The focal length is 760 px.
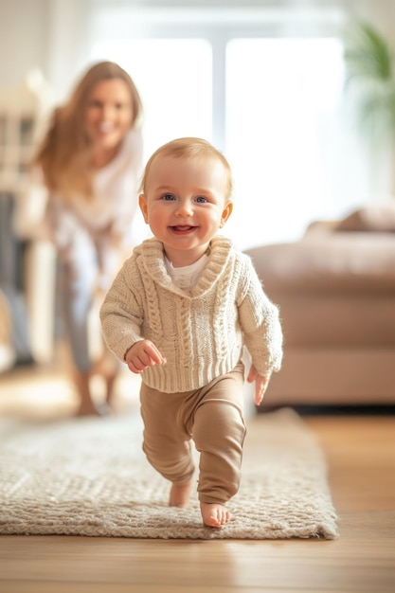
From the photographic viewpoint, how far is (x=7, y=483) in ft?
4.33

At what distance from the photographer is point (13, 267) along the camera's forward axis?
140 inches

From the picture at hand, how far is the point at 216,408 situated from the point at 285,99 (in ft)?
11.8

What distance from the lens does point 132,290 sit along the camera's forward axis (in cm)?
112

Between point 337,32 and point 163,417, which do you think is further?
point 337,32

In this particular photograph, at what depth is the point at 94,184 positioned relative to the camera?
2205 mm

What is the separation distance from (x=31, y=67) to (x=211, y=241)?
3.62m

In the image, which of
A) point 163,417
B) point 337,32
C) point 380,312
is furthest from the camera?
point 337,32

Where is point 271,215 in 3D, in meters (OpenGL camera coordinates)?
(0.43, 0.47, -4.42)

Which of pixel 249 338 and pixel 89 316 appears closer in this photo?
pixel 249 338

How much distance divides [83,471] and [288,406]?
910mm

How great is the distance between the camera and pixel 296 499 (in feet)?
3.93

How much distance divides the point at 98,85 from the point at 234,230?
2.36 meters

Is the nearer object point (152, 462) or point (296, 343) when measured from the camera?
point (152, 462)

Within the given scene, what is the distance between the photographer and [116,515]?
3.66 feet

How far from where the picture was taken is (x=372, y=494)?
1.27 m

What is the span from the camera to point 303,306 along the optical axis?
2.05 m

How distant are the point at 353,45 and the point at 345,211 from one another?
3.02ft

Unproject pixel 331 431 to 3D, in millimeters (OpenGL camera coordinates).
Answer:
(332, -336, -1897)

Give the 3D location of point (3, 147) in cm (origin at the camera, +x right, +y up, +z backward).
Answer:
(-95, 73, -375)

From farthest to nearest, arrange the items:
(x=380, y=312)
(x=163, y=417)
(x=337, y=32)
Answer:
(x=337, y=32) → (x=380, y=312) → (x=163, y=417)

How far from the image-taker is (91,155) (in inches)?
86.7

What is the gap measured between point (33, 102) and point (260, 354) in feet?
9.48
